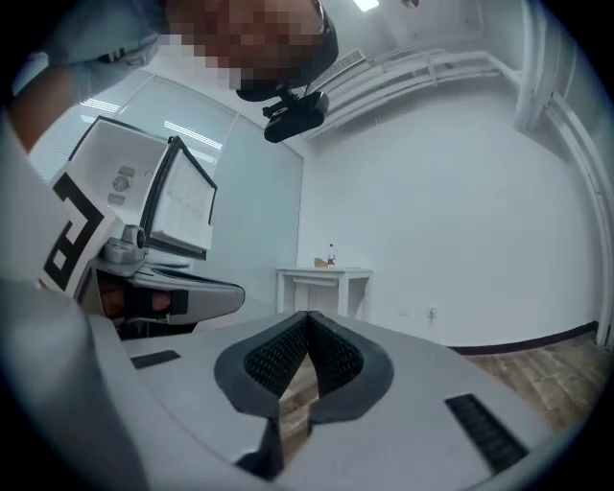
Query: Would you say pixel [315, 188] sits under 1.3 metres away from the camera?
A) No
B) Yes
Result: A) No
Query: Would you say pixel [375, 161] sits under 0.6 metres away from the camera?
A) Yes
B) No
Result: B) No
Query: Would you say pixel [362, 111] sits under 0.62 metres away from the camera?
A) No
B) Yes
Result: A) No
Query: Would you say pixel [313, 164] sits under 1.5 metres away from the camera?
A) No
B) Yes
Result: A) No
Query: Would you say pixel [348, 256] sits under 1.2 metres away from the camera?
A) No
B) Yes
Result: A) No
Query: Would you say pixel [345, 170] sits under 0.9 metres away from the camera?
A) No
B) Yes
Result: A) No
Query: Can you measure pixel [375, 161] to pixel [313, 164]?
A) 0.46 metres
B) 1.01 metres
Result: B) 1.01 metres
